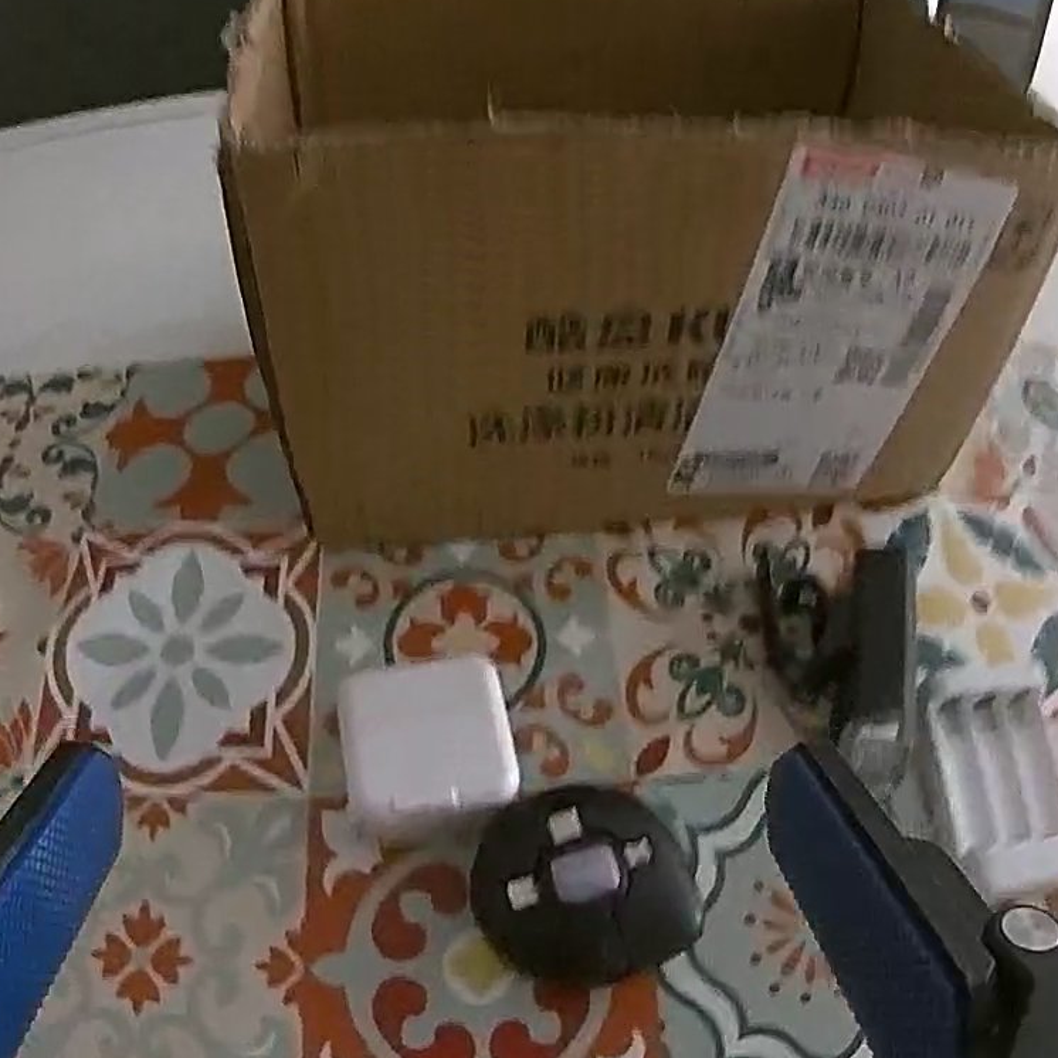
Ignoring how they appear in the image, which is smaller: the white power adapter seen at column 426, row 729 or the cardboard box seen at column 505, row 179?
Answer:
the white power adapter
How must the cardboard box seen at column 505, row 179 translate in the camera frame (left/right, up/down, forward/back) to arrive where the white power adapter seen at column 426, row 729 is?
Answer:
2 centimeters left; 13 centimeters down; 4 centimeters forward
